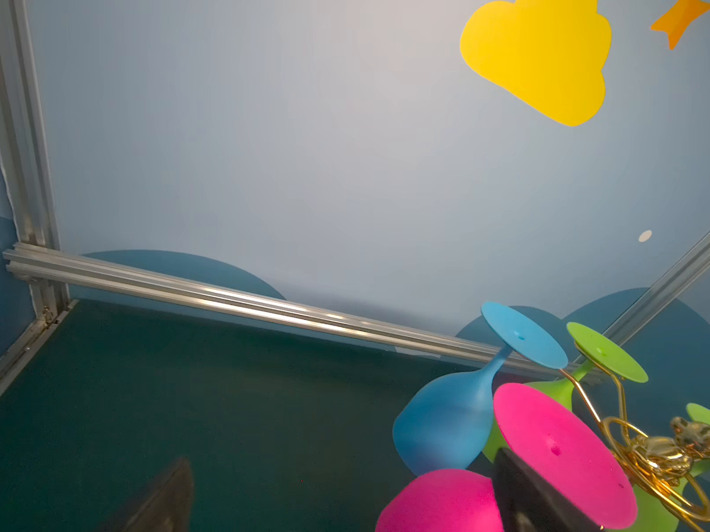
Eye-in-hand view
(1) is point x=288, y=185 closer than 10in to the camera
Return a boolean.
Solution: false
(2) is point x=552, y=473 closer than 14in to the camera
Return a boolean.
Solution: true
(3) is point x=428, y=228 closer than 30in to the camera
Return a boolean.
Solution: true
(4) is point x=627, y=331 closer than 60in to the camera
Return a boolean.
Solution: true
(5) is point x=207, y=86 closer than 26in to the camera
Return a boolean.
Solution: true
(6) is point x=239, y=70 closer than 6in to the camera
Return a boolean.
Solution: false
